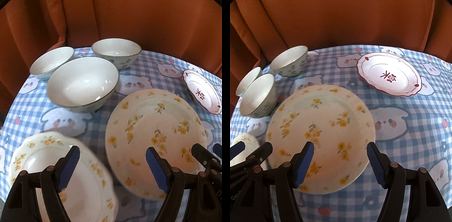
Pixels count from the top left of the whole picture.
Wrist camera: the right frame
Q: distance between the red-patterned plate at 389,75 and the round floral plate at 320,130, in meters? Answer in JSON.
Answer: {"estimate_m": 0.224}
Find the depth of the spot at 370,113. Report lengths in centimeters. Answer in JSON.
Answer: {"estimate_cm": 17.2}
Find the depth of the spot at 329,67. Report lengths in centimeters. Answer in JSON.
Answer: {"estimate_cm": 30.0}
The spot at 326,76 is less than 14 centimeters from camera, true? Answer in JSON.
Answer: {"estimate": false}
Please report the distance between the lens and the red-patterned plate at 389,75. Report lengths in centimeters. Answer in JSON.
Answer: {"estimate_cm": 25.2}
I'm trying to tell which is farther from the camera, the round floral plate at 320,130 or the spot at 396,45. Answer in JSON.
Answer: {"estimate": "spot at 396,45"}
